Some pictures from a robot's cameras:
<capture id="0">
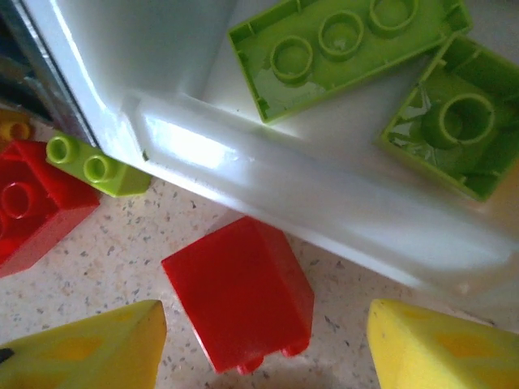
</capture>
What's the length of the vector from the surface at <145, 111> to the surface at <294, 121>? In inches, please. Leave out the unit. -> 2.1
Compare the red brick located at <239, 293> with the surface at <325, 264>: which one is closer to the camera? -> red brick located at <239, 293>
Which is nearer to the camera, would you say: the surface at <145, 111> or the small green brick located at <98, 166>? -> surface at <145, 111>
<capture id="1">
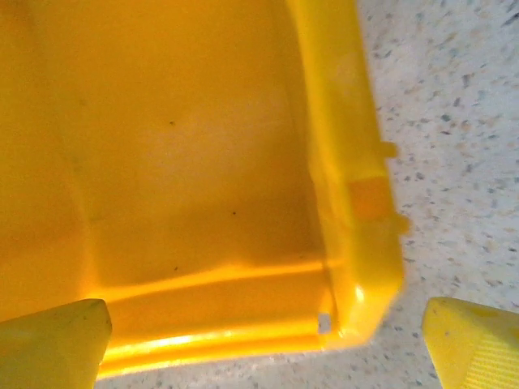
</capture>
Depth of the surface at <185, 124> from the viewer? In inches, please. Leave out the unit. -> 5.2
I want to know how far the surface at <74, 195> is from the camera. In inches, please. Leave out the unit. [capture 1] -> 5.2
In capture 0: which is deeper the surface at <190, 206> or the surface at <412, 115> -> surface at <190, 206>
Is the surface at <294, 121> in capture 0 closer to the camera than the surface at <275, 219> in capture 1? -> yes
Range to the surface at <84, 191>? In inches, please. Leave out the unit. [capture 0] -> 4.8
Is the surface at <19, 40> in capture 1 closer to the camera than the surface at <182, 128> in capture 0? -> no
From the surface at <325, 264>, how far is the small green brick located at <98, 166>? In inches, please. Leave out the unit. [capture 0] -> 3.4
